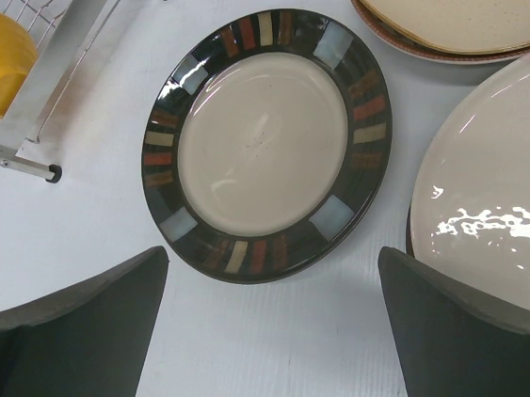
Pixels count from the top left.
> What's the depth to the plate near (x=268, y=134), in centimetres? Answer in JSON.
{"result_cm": 30.1}
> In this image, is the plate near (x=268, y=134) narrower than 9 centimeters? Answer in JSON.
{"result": false}
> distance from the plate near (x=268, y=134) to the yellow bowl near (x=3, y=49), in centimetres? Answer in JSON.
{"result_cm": 28.3}
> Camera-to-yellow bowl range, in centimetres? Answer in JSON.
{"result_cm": 34.8}
